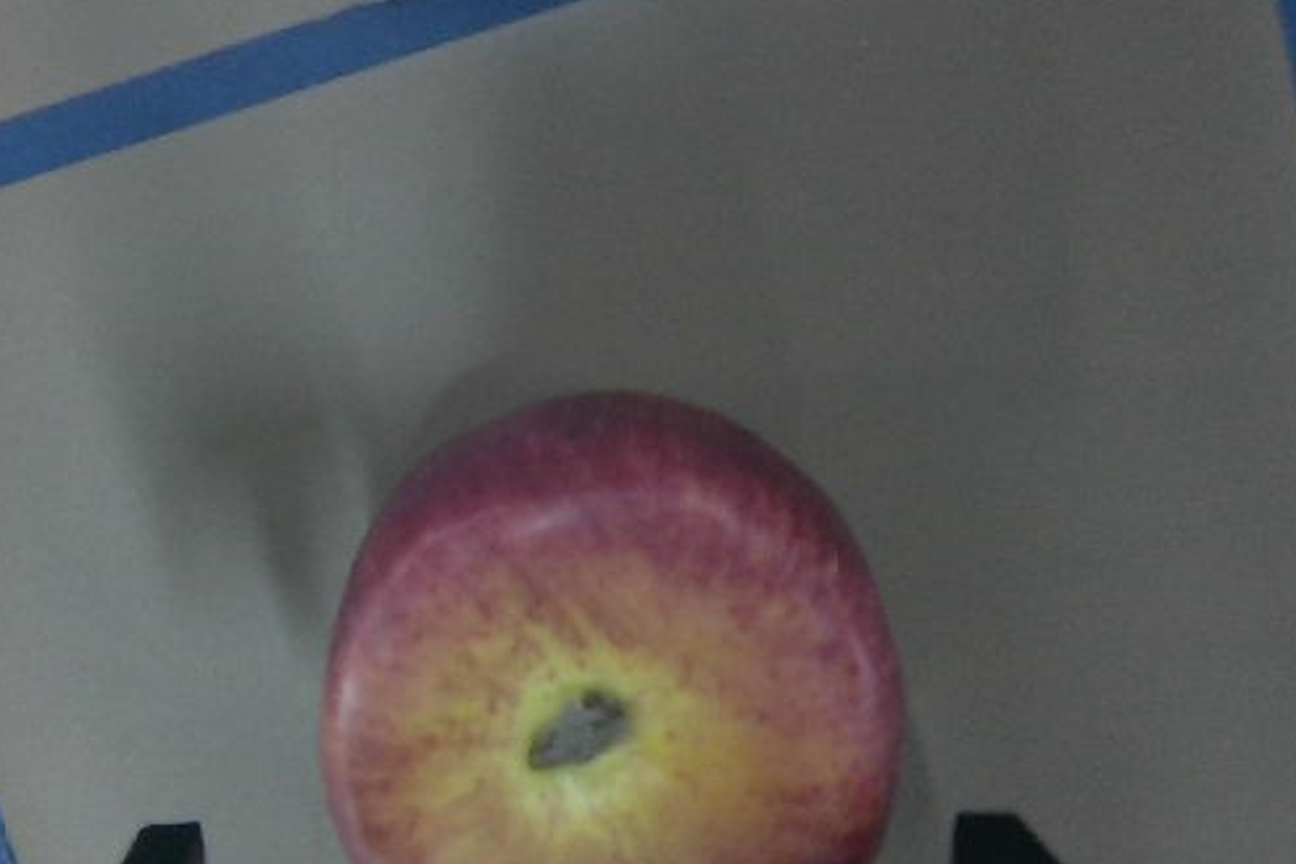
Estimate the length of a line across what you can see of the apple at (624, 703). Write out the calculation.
Real size ≈ 7.5 cm
Edges: (325, 703), (902, 703)
Size in the image = 902 − 325 = 577 px
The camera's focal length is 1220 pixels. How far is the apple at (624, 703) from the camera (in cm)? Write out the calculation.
Distance from the camera = focal length × real size / size in the image = 1220 × 7.5 / 577 = 15.9 cm
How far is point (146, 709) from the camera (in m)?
0.21
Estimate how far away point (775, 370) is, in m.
0.19
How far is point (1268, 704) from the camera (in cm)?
19.3
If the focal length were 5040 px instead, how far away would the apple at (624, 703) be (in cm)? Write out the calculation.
Distance from the camera = focal length × real size / size in the image = 5040 × 7.5 / 577 = 65.5 cm
